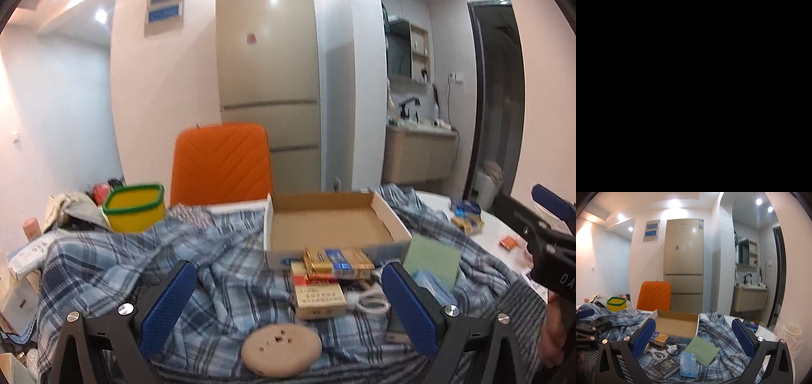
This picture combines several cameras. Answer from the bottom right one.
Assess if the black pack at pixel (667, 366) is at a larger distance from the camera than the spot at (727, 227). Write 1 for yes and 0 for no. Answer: 0
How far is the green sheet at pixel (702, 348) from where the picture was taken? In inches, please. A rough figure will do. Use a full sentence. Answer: Measured from the camera, the green sheet at pixel (702, 348) is 9 in away.
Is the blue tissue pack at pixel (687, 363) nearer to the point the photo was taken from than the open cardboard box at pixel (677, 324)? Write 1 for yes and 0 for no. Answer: 1
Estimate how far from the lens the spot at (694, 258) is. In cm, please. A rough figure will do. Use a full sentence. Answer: The spot at (694, 258) appears at a camera distance of 113 cm.
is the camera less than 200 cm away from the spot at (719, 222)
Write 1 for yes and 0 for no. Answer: 1
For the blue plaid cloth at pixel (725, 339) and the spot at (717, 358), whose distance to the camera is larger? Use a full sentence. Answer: Comparing how far the blue plaid cloth at pixel (725, 339) and the spot at (717, 358) are from the camera, the farther is the blue plaid cloth at pixel (725, 339).
